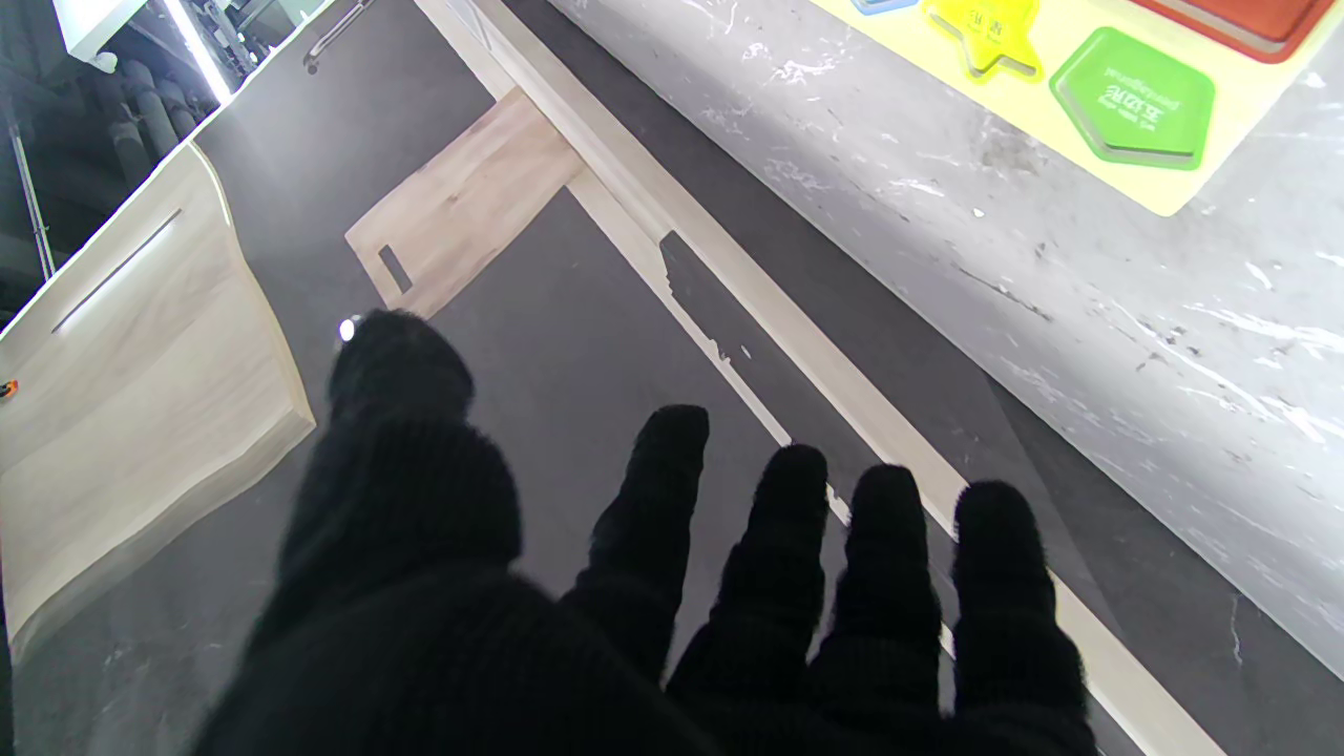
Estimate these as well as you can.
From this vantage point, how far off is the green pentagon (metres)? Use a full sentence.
The image puts the green pentagon at a depth of 0.165m.
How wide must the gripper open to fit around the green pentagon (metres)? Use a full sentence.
For the green pentagon, the width is 0.046m.
